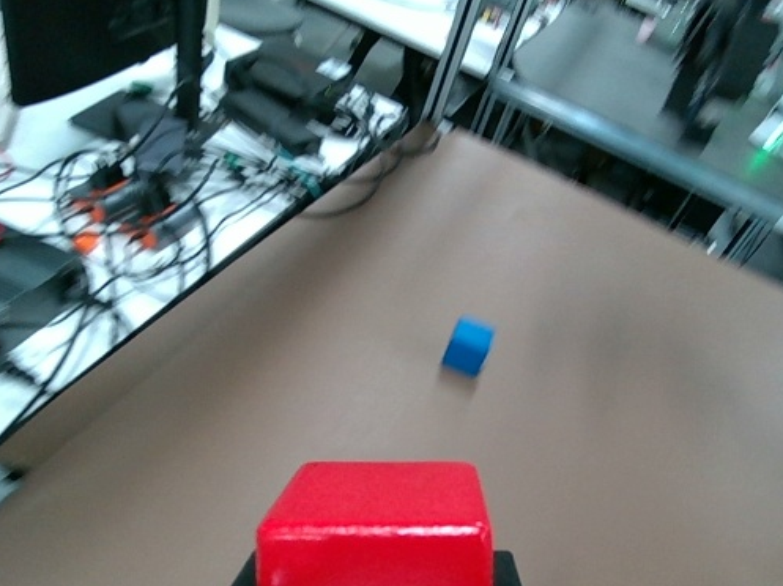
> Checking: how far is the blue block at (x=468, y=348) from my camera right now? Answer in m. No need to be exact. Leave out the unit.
0.78
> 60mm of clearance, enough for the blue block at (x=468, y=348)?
yes
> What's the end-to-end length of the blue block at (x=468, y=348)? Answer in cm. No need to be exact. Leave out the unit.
7
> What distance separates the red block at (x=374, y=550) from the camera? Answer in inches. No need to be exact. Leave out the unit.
5
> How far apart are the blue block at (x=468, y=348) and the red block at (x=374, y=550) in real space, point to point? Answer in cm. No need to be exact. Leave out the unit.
65
